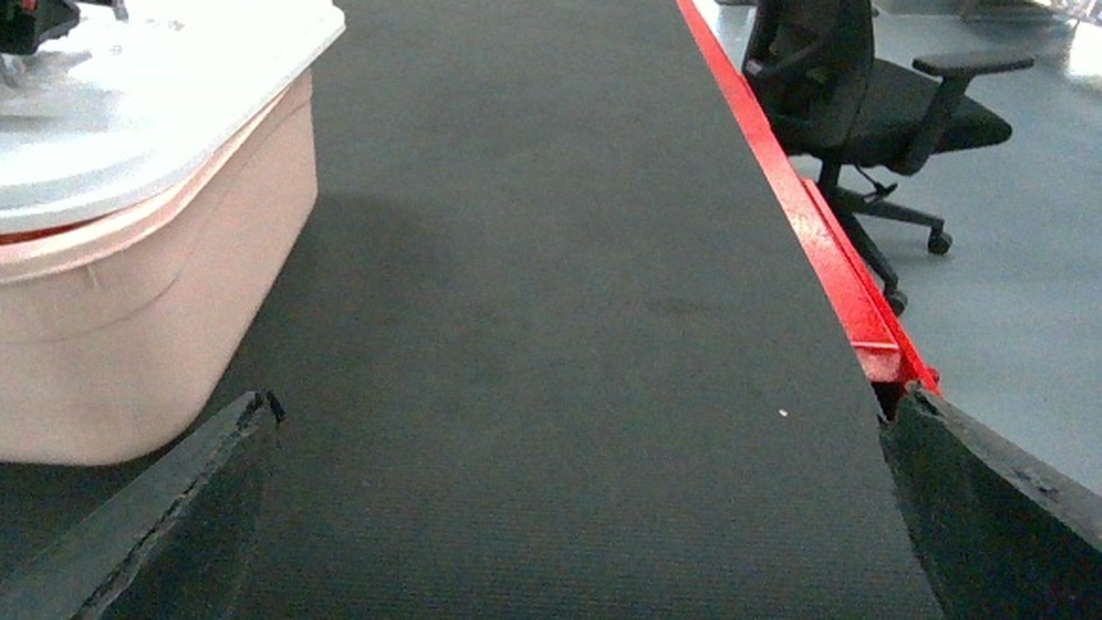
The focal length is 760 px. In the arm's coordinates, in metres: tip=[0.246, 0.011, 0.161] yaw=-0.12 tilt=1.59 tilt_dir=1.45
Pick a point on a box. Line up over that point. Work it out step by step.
Box: at (84, 322)
Spot straight below the gripper: below the picture
Offset right in the picture ≈ -0.178 m
Offset up in the picture ≈ 0.164 m
Picture right, in the arm's axes = (cos(yaw), sin(yaw)) = (cos(-0.12), sin(-0.12)) = (0.993, -0.120)
Picture up, in the arm's axes = (-sin(yaw), cos(yaw)) = (0.120, 0.993)
Move = offset right × picture right + offset up × picture up = -0.178 × (0.993, -0.120) + 0.164 × (0.120, 0.993) = (-0.157, 0.184) m
Target = tip + move = (0.246, 0.011) + (-0.157, 0.184) = (0.089, 0.195) m
Distance to move = √((-0.157)² + 0.184²) = 0.242 m
Already lined up (within 0.02 m)? 0.242 ≥ 0.02, so no
